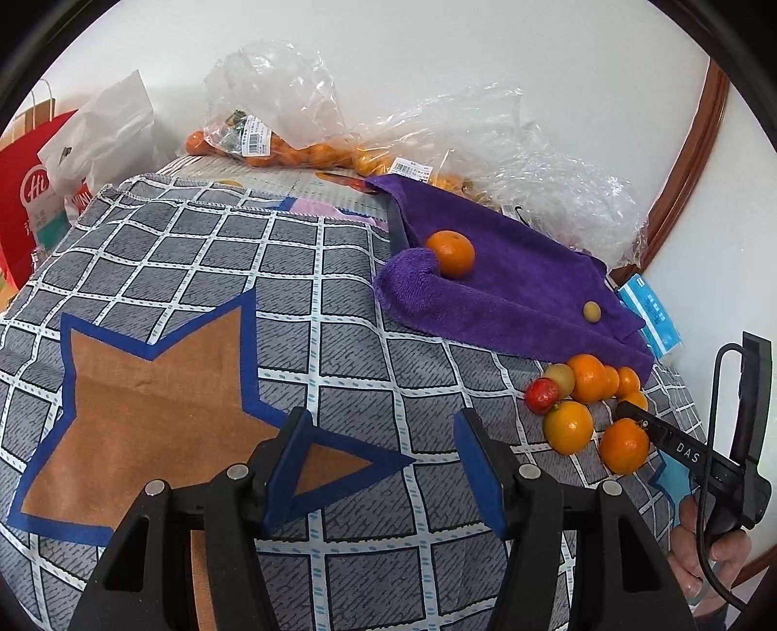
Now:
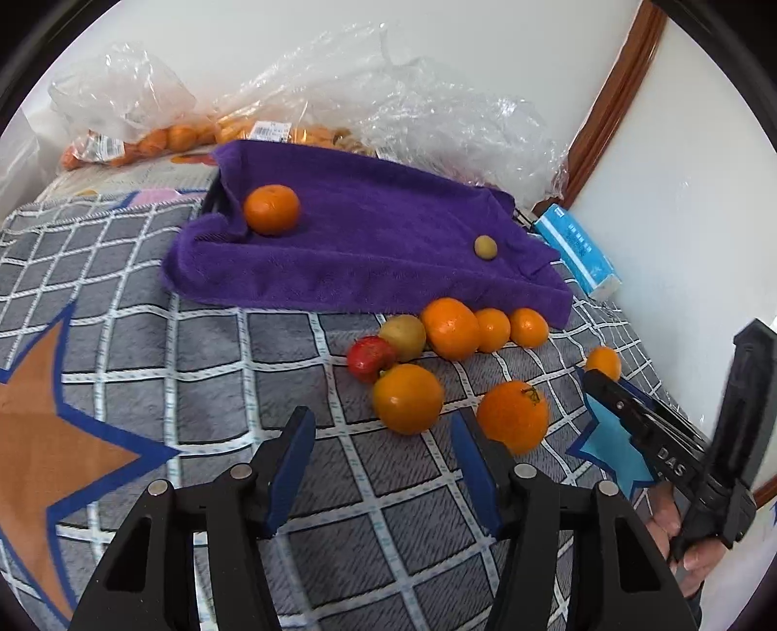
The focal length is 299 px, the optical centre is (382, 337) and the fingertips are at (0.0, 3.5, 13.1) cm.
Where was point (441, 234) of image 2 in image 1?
[561, 296]
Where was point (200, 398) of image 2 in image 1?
[423, 413]
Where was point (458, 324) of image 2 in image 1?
[594, 375]
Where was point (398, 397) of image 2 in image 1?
[574, 424]
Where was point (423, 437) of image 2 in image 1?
[571, 458]
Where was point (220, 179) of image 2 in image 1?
[401, 213]
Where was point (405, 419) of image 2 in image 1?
[571, 442]
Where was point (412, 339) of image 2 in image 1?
[569, 383]
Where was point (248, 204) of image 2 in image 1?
[432, 243]
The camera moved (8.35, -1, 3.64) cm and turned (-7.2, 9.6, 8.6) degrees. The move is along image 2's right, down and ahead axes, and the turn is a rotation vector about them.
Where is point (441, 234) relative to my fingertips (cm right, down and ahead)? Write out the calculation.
Same point in image 1: (561, 296)
Lens distortion: too large to triangulate
Depth: about 28.9 cm
Right of the camera: about 6.0 cm
Down from the camera: about -10.5 cm
From the fingertips = (right, down, depth) - fingertips = (6.0, -10.5, 28.9) - (0.0, 3.5, 13.1) = (6.0, -14.0, 15.8) cm
Would closing now pinch that exact spot? no
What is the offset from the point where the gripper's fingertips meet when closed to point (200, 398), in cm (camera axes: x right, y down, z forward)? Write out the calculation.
Same point in image 1: (423, 413)
Lens distortion: too large to triangulate
Depth: about 11.5 cm
Right of the camera: about -8.2 cm
Down from the camera: about 2.8 cm
From the fingertips = (right, down, depth) - fingertips = (-8.2, 2.8, 11.5) - (0.0, 3.5, 13.1) = (-8.2, -0.7, -1.6) cm
Would closing now pinch that exact spot? no
